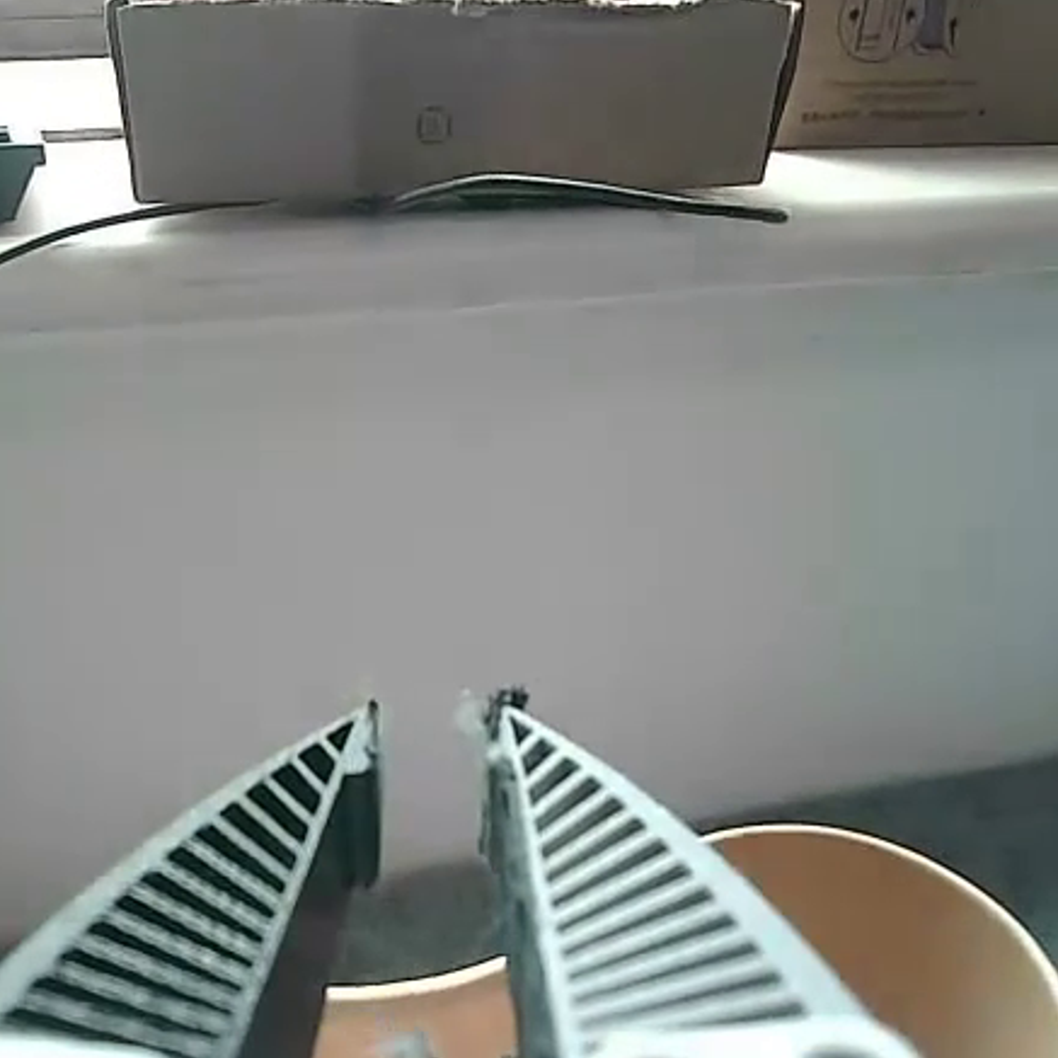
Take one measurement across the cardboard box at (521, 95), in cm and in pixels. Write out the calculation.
Physical size ~ 18.2 cm
Edge pixels: (122, 95), (783, 95)
Size in pixels = 783 - 122 = 661 px
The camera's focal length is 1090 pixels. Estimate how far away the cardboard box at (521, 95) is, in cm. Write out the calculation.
Depth = focal length * physical size / size in pixels = 1090 * 18.2 / 661 = 30.0 cm
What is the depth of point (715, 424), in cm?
38.5
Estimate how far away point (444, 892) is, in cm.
45.7
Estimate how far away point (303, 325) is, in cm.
32.1
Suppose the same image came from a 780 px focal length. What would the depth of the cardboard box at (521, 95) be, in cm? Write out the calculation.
Depth = focal length * physical size / size in pixels = 780 * 18.2 / 661 = 21.5 cm
